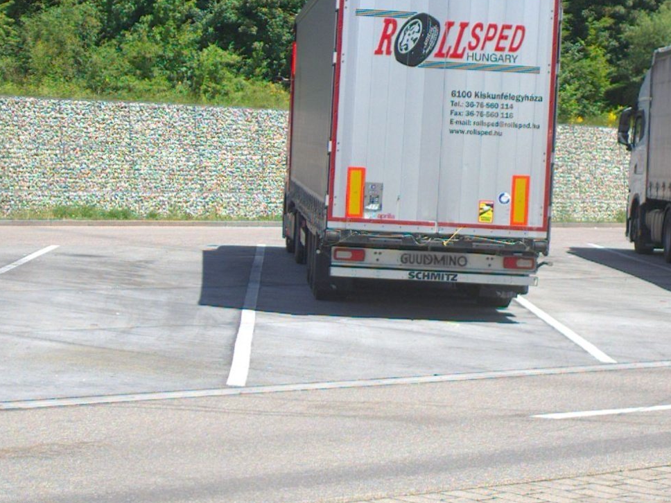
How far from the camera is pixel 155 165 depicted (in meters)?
53.1

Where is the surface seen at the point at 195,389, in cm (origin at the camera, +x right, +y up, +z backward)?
(-110, -107, -1866)

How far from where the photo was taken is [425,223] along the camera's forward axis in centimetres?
2667

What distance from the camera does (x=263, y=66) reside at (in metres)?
59.1

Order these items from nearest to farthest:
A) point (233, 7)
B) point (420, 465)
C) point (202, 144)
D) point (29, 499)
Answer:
1. point (29, 499)
2. point (420, 465)
3. point (202, 144)
4. point (233, 7)

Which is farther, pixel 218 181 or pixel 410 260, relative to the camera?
pixel 218 181

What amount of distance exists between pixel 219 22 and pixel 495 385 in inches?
1551

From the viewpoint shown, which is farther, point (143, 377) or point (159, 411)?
point (143, 377)

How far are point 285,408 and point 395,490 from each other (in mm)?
5051

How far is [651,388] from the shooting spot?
1961cm

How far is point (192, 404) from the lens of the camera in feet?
57.2

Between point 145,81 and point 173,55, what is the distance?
1.24 m

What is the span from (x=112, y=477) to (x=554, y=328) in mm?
14500

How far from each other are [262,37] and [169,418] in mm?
44117

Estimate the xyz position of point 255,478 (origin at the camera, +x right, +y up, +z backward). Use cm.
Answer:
(-42, -119, -1254)

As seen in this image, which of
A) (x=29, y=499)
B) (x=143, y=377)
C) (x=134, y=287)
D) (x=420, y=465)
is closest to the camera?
(x=29, y=499)

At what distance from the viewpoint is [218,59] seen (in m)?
58.2

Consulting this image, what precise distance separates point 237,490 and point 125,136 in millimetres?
41057

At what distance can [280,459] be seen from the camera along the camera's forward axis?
1348cm

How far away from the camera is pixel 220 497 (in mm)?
11618

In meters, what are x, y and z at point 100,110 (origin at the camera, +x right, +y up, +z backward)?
(-5.16, 3.08, -52.13)

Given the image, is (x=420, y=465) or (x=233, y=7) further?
(x=233, y=7)

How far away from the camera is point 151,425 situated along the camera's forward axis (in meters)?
15.6
